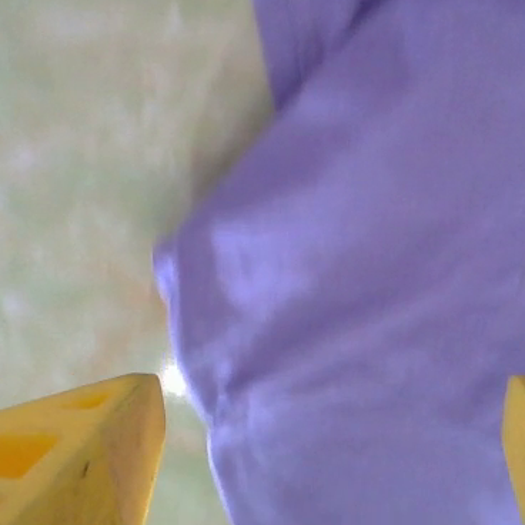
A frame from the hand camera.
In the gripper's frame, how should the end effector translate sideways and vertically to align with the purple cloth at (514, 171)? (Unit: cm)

Right: 7.1 centimeters, down: 2.8 centimeters.

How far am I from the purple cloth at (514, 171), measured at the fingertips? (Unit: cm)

Roughly 15.1 centimeters.

